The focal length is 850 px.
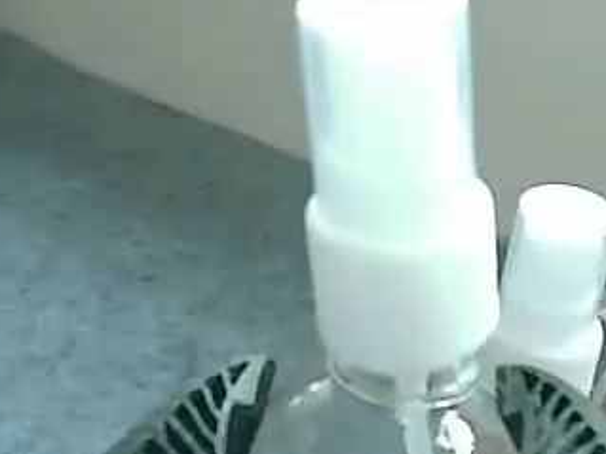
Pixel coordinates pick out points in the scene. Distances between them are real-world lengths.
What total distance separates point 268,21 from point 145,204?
0.134 metres

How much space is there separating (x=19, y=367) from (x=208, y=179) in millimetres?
177

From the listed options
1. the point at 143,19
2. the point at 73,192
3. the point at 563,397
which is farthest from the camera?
the point at 143,19

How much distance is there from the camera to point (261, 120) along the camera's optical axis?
1.744 feet

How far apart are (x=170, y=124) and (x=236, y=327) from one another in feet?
0.733

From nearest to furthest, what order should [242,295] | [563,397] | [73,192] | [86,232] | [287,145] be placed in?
[563,397]
[242,295]
[86,232]
[73,192]
[287,145]

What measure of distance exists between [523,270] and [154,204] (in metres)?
0.321

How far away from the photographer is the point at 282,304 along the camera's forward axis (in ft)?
1.219

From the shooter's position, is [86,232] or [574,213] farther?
[86,232]

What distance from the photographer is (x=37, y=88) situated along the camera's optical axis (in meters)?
0.581

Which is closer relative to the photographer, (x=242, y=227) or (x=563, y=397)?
(x=563, y=397)

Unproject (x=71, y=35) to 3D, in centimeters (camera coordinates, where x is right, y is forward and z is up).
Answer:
(-16.0, 62.5, 13.5)

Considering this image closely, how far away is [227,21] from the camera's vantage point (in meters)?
0.524

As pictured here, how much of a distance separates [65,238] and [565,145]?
239 millimetres

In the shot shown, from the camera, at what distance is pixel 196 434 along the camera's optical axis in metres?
0.106

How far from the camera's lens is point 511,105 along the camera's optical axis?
16.39 inches

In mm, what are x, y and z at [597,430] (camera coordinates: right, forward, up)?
(35, 99, -24)

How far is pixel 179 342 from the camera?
1.127 feet

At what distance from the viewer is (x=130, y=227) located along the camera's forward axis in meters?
0.425

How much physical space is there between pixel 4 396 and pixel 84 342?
0.037m

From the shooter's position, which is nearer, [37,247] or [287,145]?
[37,247]

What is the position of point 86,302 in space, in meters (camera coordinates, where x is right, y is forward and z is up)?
(-0.087, 0.365, -0.031)

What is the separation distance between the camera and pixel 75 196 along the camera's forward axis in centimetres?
44.9
